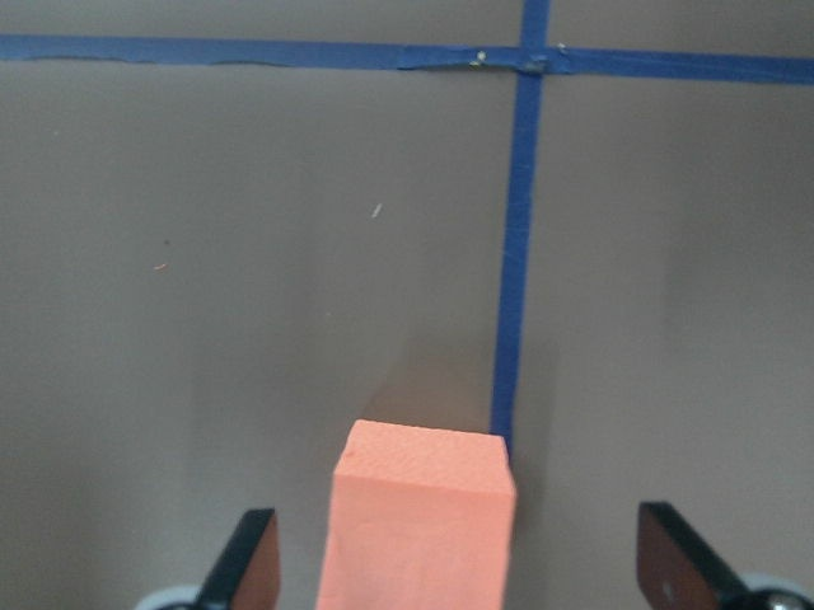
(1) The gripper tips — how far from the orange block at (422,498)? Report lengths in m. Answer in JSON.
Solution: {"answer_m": 0.015}
